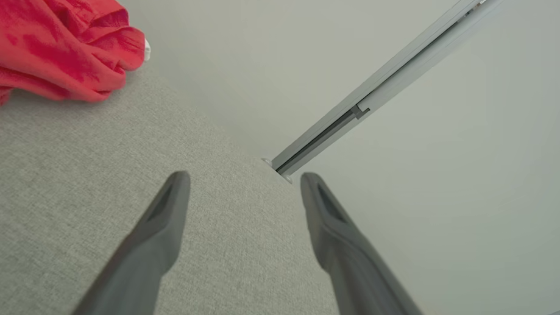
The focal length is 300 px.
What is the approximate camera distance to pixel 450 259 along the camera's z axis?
924mm

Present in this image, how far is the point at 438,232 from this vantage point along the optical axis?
874 mm

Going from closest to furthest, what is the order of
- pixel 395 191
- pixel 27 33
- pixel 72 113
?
pixel 27 33 < pixel 72 113 < pixel 395 191

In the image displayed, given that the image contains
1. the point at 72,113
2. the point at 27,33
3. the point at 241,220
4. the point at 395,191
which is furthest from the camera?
the point at 395,191

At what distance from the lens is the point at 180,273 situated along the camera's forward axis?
207 millimetres

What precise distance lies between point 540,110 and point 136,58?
2.706ft

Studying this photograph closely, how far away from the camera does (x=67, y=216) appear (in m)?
0.174

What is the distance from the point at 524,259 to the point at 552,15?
691 millimetres

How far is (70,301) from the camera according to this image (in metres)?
0.149

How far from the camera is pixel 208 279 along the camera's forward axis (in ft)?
0.725

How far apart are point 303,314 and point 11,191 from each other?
0.246 metres

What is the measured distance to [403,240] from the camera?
89.3 centimetres

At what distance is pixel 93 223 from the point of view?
18.3 centimetres

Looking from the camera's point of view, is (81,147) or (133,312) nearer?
(133,312)

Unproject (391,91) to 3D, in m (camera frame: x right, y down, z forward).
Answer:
(0.245, -0.147, 0.684)

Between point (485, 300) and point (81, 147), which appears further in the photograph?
point (485, 300)

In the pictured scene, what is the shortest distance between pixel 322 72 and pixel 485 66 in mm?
338

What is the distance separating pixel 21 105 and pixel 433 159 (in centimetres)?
79.8

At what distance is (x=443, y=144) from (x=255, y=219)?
1.976ft

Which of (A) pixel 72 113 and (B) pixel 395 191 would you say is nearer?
(A) pixel 72 113

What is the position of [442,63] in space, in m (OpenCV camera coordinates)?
(0.339, -0.197, 0.652)

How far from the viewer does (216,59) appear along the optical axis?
0.650 meters

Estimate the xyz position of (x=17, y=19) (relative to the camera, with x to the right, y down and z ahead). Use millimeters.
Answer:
(-171, -90, 177)
